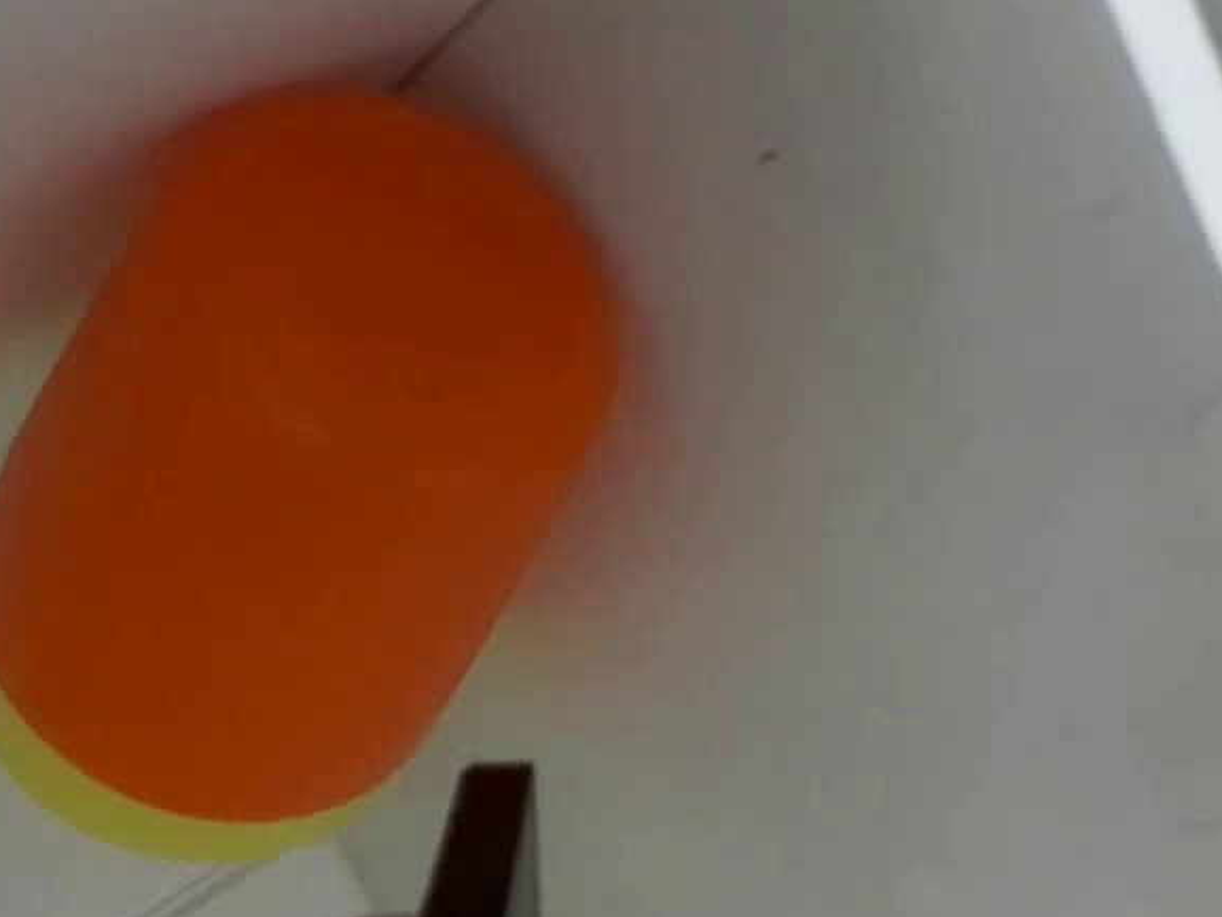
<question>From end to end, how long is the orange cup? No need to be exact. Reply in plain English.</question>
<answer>It comes to about 10 cm.</answer>
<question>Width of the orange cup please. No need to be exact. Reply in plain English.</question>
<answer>About 6 cm, judging by the image.</answer>
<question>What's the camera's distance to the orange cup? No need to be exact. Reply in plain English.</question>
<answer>I'd estimate 17 cm.</answer>
